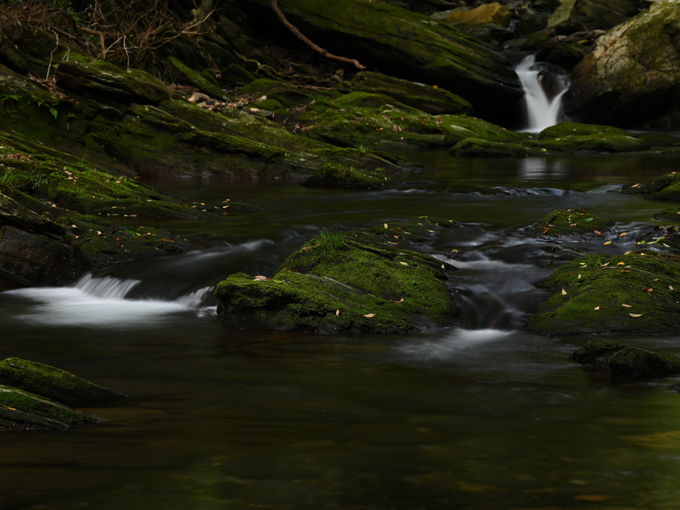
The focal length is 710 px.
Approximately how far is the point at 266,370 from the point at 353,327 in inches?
53.2

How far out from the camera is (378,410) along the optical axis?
14.6ft

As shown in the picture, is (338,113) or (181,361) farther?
(338,113)

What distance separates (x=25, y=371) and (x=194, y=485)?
5.02 feet

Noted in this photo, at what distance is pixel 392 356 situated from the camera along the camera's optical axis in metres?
5.82

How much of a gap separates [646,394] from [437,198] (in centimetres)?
956

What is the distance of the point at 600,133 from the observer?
24.4 meters

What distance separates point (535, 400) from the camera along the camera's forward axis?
471 centimetres

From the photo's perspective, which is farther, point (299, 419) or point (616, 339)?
point (616, 339)

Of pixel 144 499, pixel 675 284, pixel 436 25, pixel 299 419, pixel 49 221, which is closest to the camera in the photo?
pixel 144 499

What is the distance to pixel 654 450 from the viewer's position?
3794 mm

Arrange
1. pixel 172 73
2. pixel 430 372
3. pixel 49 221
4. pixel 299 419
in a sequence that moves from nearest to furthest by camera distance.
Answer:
pixel 299 419, pixel 430 372, pixel 49 221, pixel 172 73

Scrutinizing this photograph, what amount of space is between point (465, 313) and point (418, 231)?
9.59 feet

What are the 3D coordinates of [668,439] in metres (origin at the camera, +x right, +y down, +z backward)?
(1.80, 1.01, -3.94)

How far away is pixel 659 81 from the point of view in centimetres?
2752

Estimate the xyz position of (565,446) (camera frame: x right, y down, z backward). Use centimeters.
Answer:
(121, 103, -384)

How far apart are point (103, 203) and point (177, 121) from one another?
6714mm

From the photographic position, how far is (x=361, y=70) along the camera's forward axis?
31.2 m

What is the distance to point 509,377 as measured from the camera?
209 inches

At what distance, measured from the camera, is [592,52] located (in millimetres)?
28929

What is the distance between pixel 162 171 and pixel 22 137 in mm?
3799

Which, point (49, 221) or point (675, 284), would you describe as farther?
point (49, 221)

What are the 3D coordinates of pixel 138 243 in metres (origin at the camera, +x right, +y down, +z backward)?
(-2.68, -0.15, -9.37)
